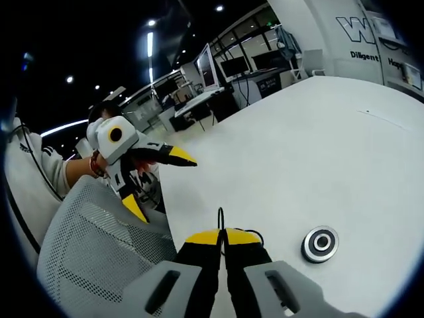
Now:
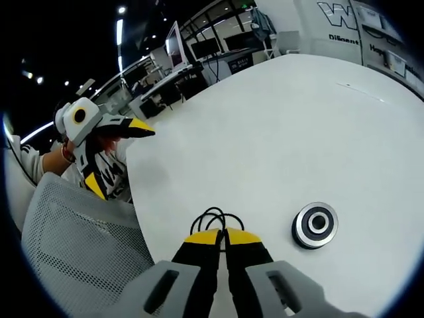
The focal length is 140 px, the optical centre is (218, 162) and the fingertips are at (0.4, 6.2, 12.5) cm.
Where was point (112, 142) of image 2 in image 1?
[146, 165]
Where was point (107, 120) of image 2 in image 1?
[144, 142]
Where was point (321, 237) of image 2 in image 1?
[324, 253]
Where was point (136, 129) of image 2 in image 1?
[176, 158]
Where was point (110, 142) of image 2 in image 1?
[145, 164]
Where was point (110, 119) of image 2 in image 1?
[148, 142]
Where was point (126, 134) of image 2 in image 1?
[165, 161]
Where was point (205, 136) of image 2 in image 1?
[235, 161]
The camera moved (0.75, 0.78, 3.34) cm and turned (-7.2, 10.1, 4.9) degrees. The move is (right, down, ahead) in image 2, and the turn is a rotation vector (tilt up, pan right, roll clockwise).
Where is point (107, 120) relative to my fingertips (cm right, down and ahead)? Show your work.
Match in image 1: (144, 142)
Lens distortion: too large to triangulate
Depth by eye ~ 18.5 cm
Right of the camera ~ -19.8 cm
Down from the camera ~ -7.6 cm
Offset = (right, down, depth) - fingertips = (-19.8, -7.6, 18.5) - (0.4, 6.2, 12.5) = (-20.2, -13.8, 6.0) cm
If I closed now, would that point be between the fingertips? no
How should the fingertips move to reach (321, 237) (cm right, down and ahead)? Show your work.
Match in image 1: (324, 253)
Lens distortion: too large to triangulate
Depth by eye ~ 7.8 cm
Right of the camera ~ 8.3 cm
Down from the camera ~ 6.1 cm
Offset = (right, down, depth) - fingertips = (8.3, 6.1, 7.8) - (0.4, 6.2, 12.5) = (7.9, -0.1, -4.7) cm
If I closed now, would that point be between the fingertips? no
